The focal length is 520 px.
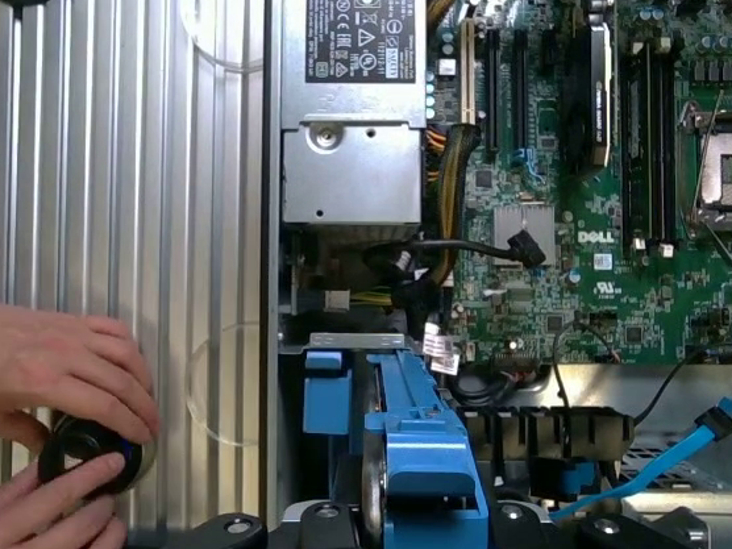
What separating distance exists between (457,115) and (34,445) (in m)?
0.386

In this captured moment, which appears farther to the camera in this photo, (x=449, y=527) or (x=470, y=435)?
(x=470, y=435)

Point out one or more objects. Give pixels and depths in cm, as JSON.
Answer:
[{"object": "ribbed metal panel", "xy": [120, 153], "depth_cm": 41.5}, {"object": "black round knob", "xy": [87, 449], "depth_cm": 35.7}]

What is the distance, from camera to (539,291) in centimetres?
38.0

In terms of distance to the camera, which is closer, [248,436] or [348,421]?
[348,421]

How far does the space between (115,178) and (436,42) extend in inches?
10.76

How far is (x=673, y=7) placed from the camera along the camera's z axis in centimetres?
38.2

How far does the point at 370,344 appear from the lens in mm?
243

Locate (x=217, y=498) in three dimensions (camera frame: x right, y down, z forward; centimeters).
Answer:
(-11.6, 17.5, 40.3)

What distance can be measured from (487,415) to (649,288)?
171mm

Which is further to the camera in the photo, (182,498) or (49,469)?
(182,498)

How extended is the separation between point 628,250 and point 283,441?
28.2 cm

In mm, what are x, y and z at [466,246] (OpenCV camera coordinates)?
(58, -16, 296)

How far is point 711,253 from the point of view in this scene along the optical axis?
1.243 feet

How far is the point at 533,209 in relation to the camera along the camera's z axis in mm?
375

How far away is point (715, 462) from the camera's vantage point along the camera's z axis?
1.032 feet

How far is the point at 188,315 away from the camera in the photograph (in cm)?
40.9

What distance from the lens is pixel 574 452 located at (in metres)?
0.302
